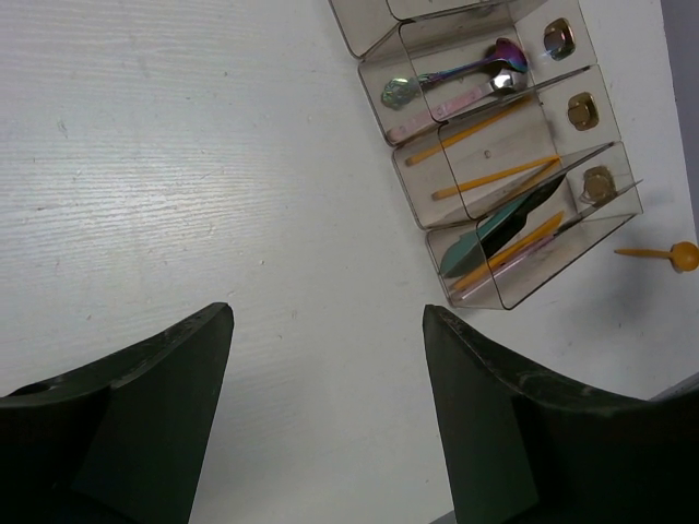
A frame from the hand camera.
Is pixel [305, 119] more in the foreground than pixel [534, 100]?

Yes

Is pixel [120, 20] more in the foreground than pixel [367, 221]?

Yes

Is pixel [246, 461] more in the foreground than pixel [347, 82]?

Yes

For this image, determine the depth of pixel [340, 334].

About 337 millimeters

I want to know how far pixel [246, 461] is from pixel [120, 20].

About 306 millimeters

